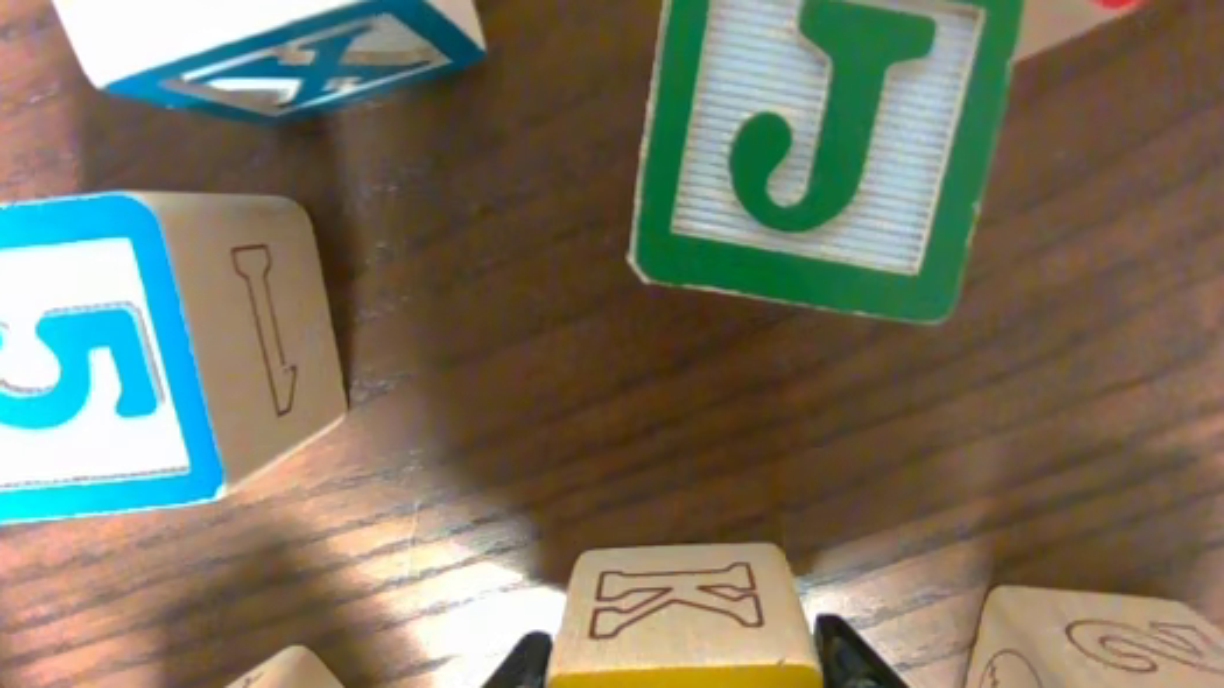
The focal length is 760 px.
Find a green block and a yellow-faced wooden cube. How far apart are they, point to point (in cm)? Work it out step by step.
Green block: pixel (826, 113), depth ~ 6.4 cm
Yellow-faced wooden cube: pixel (686, 677), depth ~ 7.7 cm
Gap in the image plane ~ 5.3 cm
Depth gap = 7.7 - 6.4 = 1.3 cm
Total distance = sqrt(gap in the image plane**2 + depth gap**2) = sqrt(5.3**2 + 1.3**2) = 5.5 cm
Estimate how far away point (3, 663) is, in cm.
11.4
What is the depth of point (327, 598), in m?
0.111
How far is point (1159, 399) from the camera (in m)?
0.102
